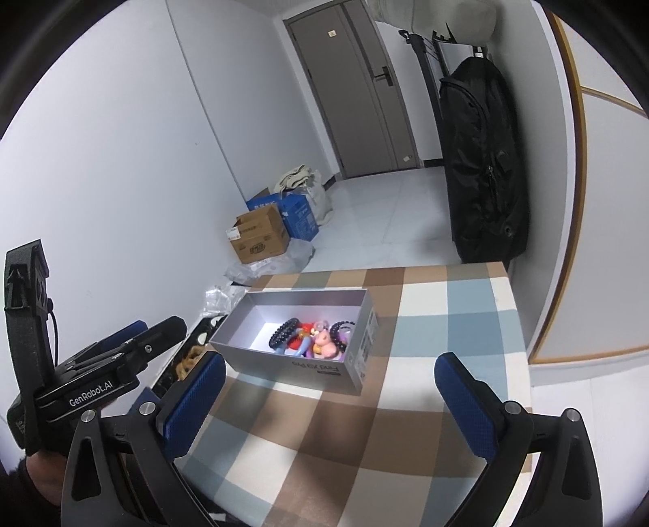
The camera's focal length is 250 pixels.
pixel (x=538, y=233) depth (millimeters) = 335
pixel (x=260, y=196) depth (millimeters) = 1485
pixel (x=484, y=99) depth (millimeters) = 273
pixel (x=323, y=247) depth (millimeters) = 1427
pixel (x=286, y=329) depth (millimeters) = 308
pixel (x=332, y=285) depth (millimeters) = 401
